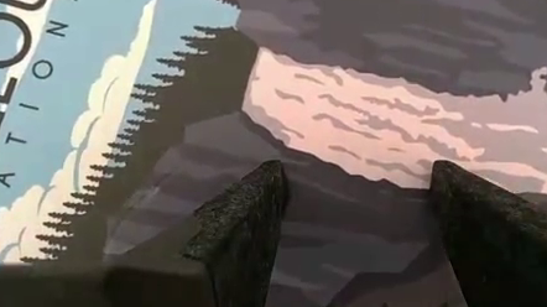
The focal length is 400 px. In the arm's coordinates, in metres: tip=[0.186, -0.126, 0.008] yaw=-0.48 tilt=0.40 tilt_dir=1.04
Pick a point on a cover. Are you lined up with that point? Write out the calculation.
Cover: at (189, 31)
Where the gripper would land: (360, 181)
Gap right in the picture ≈ -0.046 m
Gap up in the picture ≈ 0.040 m
Picture right, in the arm's axes = (cos(yaw), sin(yaw)) = (cos(-0.48), sin(-0.48)) = (0.887, -0.462)
Picture up, in the arm's axes = (-sin(yaw), cos(yaw)) = (0.462, 0.887)
Move = gap right × picture right + gap up × picture up = -0.046 × (0.887, -0.462) + 0.040 × (0.462, 0.887) = (-0.022, 0.057) m
Target = tip + move = (0.186, -0.126) + (-0.022, 0.057) = (0.164, -0.069) m
Length of the move = √((-0.022)² + 0.057²) = 0.061 m
Lined up (within 0.02 m)? 0.061 ≥ 0.02, so no
